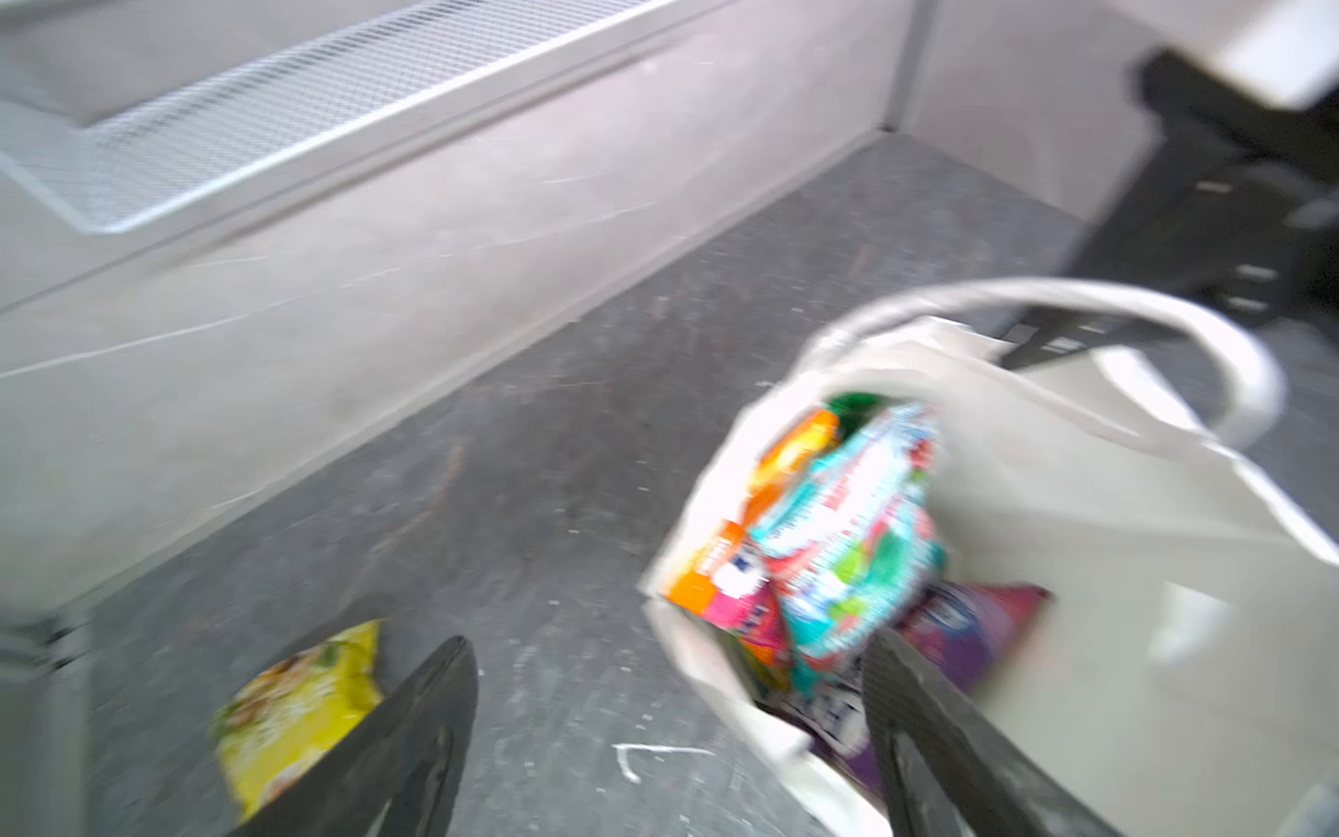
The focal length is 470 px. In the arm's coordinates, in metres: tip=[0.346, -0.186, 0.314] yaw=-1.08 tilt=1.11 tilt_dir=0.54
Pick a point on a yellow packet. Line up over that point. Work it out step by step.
Yellow packet: at (297, 710)
Where the gripper would land: (711, 741)
Offset right in the image ≈ -0.279 m
Offset up in the image ≈ 0.015 m
Image right, in the arm's axes = (cos(yaw), sin(yaw)) = (cos(-1.08), sin(-1.08)) = (0.471, -0.882)
Image up, in the arm's axes = (-sin(yaw), cos(yaw)) = (0.882, 0.471)
Move = offset right · image right + offset up · image up = -0.279 · (0.471, -0.882) + 0.015 · (0.882, 0.471) = (-0.118, 0.253) m
Goal = tip + move = (0.346, -0.186) + (-0.118, 0.253) = (0.228, 0.067) m
Distance to move = √((-0.118)² + 0.253²) = 0.279 m
Lined up already (within 0.02 m)? 0.279 ≥ 0.02, so no
